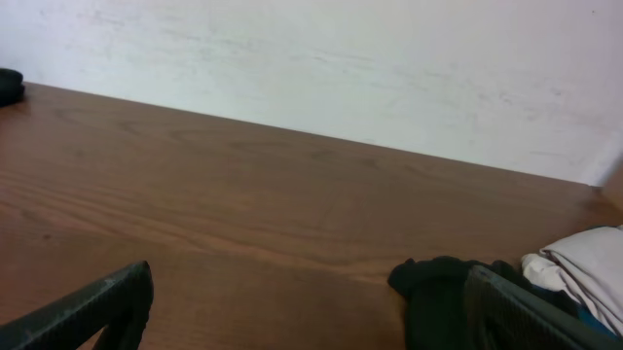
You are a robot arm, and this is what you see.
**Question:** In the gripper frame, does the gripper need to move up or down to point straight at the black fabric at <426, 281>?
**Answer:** Down

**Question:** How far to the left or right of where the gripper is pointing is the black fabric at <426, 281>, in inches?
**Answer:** 4.7 inches to the right

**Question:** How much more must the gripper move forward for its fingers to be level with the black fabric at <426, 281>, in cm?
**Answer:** 17.3 centimeters

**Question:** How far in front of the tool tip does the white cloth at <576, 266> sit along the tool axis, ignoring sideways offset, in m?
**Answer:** 0.183 meters

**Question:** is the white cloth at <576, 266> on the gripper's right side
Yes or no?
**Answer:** Yes

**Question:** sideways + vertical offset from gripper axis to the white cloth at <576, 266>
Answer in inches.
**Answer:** 10.8 inches to the right, 5.9 inches down

